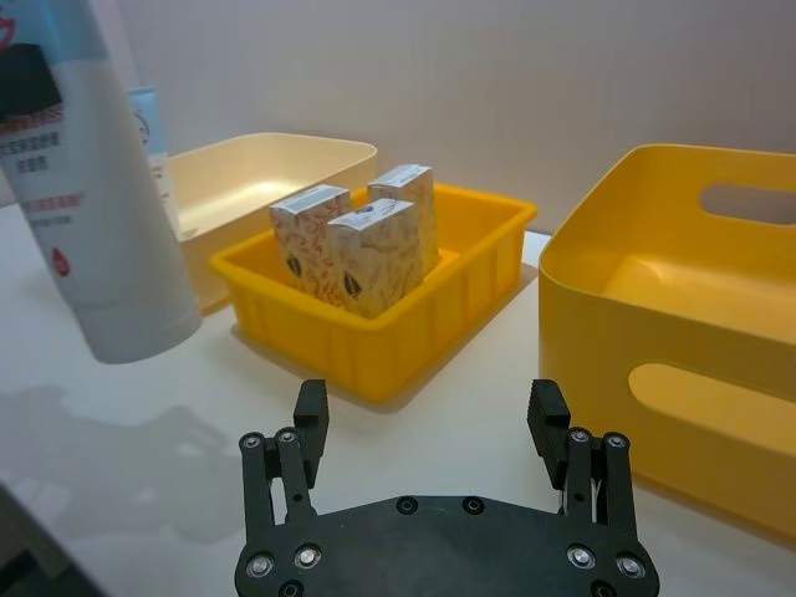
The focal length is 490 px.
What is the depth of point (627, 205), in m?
0.449
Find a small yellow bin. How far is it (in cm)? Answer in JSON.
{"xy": [667, 316], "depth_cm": 21.0}
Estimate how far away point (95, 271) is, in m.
0.186
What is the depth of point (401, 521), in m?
0.117
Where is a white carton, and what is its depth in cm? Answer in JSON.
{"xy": [374, 243], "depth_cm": 35.1}
